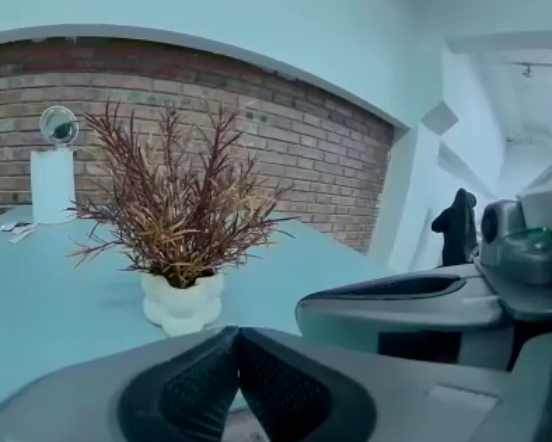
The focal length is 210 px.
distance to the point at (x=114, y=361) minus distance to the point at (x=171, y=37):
-49.8 cm
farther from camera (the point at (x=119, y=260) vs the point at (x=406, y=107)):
the point at (x=406, y=107)
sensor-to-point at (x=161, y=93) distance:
66.2 cm
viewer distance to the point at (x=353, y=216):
141.2 cm
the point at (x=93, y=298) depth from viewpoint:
22.9 cm
